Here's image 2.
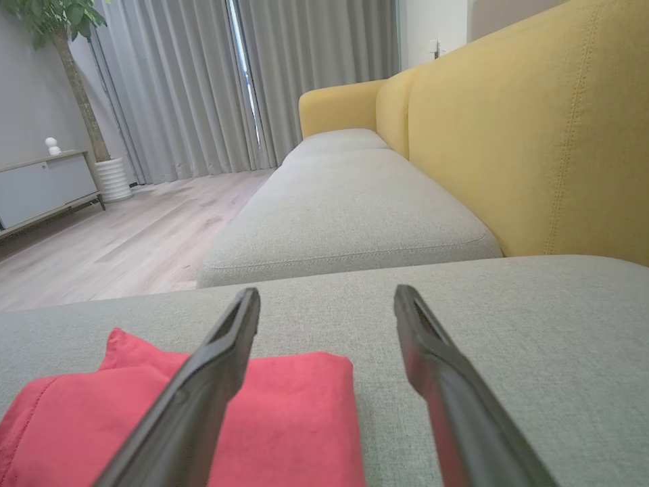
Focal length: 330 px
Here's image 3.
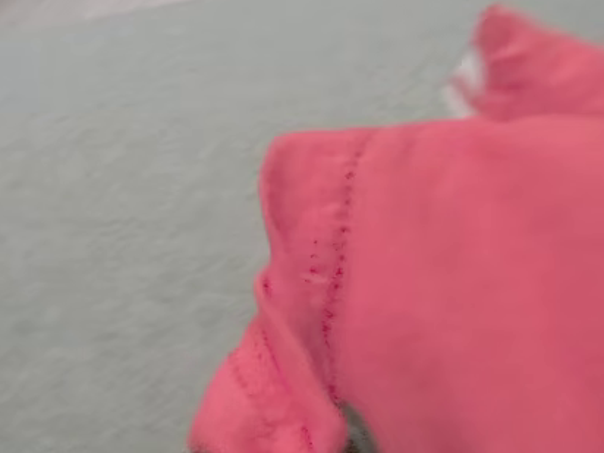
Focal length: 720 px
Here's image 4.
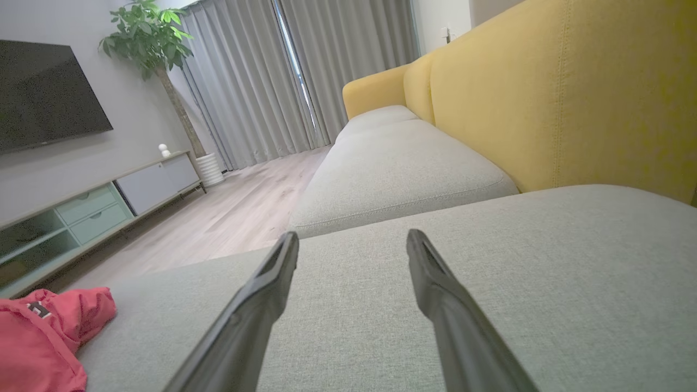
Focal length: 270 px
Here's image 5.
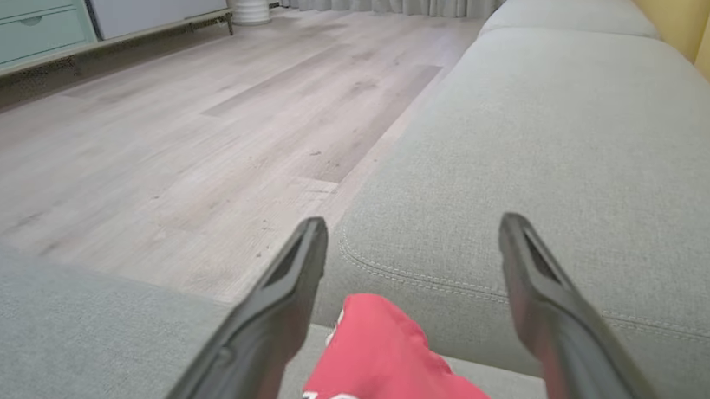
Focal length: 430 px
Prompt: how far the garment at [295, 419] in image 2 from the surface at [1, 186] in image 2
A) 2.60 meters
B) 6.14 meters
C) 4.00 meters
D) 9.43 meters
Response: A

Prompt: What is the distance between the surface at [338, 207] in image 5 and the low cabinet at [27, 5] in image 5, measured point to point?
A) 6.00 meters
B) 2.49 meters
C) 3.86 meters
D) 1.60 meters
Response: D

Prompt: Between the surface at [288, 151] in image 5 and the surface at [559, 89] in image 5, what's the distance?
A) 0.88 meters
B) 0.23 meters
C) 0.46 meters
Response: A

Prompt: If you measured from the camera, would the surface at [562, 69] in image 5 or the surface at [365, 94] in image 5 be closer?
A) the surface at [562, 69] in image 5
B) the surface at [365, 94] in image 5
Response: A

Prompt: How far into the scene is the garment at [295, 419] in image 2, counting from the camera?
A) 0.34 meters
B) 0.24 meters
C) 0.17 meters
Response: C

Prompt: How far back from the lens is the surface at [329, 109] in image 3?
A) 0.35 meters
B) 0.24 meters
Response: B

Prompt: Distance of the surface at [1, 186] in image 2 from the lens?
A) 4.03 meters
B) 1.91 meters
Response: B

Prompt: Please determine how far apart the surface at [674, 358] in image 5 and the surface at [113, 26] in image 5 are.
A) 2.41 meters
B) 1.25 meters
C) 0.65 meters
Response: A

